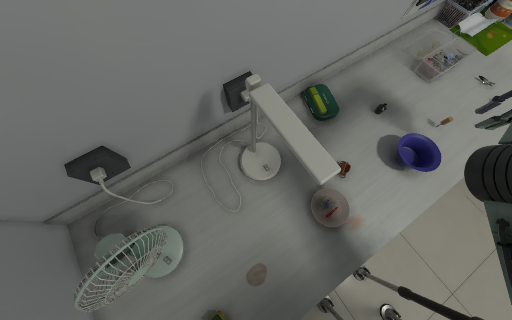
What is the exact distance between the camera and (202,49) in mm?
371

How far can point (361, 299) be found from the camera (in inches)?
44.80

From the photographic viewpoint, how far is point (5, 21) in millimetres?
209

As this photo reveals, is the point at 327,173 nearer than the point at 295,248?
Yes

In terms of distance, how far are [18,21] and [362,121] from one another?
2.757 ft

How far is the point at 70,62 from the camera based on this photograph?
0.270 m

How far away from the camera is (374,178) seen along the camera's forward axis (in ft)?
2.059

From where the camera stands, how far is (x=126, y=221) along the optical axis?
57.6 cm

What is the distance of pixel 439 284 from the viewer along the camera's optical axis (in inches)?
45.98

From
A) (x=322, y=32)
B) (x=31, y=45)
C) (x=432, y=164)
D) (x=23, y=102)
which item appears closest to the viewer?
(x=31, y=45)

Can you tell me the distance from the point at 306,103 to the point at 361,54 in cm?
34.1

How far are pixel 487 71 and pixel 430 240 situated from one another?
1.056 metres

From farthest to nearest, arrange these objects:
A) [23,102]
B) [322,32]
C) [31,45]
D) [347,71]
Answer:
[347,71] → [322,32] → [23,102] → [31,45]

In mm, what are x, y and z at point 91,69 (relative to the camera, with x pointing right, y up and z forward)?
(-260, 143, 292)

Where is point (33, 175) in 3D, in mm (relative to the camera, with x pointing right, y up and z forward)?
(-464, -32, 384)

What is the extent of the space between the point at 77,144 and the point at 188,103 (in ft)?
0.800

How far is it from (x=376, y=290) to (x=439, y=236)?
0.593 metres

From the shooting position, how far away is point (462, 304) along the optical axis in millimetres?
1132

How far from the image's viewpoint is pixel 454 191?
1.371 m

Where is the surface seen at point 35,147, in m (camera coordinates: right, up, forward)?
(-0.407, 0.023, 0.340)

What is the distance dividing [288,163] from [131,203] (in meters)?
0.533

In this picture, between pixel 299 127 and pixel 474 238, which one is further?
pixel 474 238

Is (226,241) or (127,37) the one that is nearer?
(127,37)
